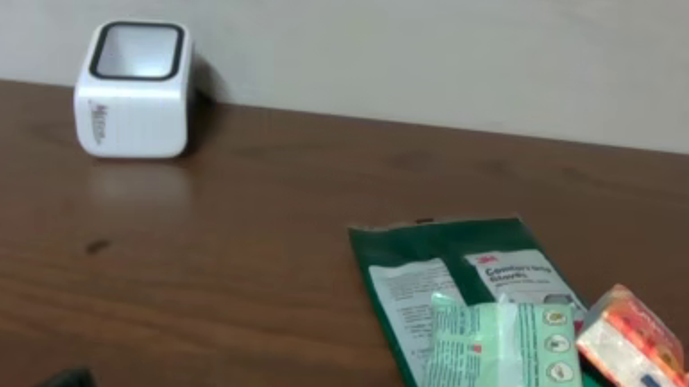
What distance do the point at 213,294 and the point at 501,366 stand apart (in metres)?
0.182

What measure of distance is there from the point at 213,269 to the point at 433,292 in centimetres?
14.4

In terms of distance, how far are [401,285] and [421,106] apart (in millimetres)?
288

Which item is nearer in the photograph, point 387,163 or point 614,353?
point 614,353

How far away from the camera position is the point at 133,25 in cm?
54.1

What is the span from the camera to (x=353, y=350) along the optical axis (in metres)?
0.330

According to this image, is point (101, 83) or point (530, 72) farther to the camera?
point (530, 72)

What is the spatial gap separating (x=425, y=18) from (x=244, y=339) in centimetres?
36.8

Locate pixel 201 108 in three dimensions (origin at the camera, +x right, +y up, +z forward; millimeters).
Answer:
(-146, 87, 610)

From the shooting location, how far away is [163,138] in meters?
0.501

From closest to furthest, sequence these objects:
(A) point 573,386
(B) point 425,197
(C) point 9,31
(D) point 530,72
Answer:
(A) point 573,386 → (B) point 425,197 → (D) point 530,72 → (C) point 9,31

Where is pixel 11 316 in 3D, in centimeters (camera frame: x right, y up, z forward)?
(-18.8, -7.0, 34.0)

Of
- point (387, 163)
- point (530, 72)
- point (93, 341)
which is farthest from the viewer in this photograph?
point (530, 72)

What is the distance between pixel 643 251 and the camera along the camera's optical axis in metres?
0.431

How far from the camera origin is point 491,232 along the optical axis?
0.427 meters

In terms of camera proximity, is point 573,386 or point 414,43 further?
point 414,43

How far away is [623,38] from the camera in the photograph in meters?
0.550

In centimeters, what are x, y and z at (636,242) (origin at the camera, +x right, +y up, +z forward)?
(23.0, -3.9, 44.3)

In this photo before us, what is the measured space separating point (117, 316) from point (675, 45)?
21.36 inches

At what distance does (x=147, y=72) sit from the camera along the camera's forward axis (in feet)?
1.649

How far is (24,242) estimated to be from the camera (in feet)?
1.312

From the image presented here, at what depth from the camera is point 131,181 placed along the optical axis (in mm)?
475

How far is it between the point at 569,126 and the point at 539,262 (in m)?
0.259
